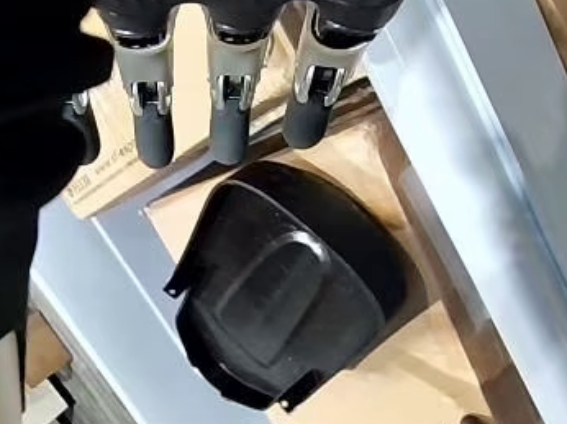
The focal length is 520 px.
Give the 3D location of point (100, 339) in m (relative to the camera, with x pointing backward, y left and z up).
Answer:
(-0.462, 0.171, -0.121)

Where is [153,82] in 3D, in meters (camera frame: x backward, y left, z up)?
(-0.146, 0.037, 0.037)

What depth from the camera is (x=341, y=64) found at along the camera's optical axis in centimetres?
13.9

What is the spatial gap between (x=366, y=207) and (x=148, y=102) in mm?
169

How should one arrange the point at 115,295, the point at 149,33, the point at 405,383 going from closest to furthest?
the point at 149,33 < the point at 405,383 < the point at 115,295

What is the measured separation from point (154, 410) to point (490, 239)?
0.400 m

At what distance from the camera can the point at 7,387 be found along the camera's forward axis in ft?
0.224

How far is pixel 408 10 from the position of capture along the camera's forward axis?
172 millimetres

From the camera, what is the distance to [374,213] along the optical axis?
295 mm

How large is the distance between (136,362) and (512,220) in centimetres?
39.0

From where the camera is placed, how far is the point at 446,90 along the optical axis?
179mm

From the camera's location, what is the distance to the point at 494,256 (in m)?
0.193

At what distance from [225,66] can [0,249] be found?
100 mm

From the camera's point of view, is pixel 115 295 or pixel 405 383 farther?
pixel 115 295

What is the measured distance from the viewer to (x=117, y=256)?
47.4 centimetres

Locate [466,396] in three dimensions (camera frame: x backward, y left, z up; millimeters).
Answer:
(-328, -108, -112)

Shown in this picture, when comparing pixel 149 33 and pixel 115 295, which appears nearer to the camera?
pixel 149 33

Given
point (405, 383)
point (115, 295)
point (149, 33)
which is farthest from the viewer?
point (115, 295)

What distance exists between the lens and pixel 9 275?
0.060 m

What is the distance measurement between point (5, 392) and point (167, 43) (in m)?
0.098

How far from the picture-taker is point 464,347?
31.4 cm

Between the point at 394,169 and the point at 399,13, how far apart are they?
4.54 inches
